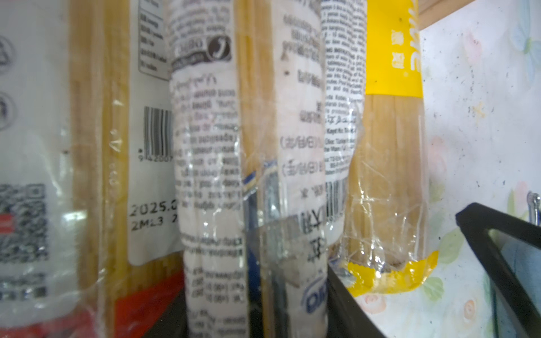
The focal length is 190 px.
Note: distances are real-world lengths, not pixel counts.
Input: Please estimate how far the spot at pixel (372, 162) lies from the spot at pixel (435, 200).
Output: 0.131 m
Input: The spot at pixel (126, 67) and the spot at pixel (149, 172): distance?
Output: 0.037 m
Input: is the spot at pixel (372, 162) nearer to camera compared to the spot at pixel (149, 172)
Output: nope
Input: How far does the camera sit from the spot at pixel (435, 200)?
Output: 0.187 m
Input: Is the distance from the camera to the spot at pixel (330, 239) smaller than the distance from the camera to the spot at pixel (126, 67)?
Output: nope
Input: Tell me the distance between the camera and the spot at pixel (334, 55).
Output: 0.087 m
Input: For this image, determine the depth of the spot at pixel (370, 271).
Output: 0.114 m
